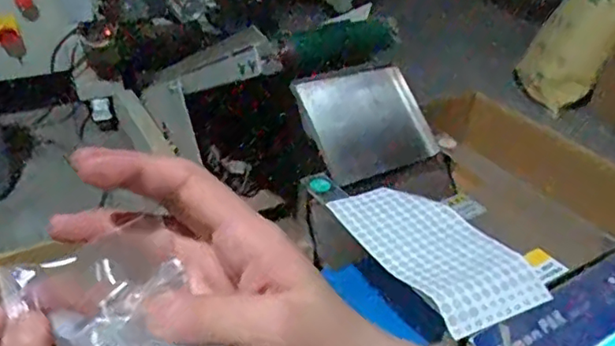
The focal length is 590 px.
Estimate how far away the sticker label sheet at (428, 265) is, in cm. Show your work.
Edges: (326, 204), (551, 299)
Actual span ≈ 26.6 cm
Apparent span = √((551 − 326)² + (299 − 204)²) = 244 px
Distance from the camera = focal length × actual span / apparent span = 590 × 26.6 / 244 = 64.3 cm
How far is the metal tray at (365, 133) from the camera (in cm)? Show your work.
Edges: (307, 135), (415, 100)
Actual span ≈ 15.9 cm
Apparent span = √((415 − 307)² + (135 − 100)²) = 114 px
Distance from the camera = focal length × actual span / apparent span = 590 × 15.9 / 114 = 82.3 cm
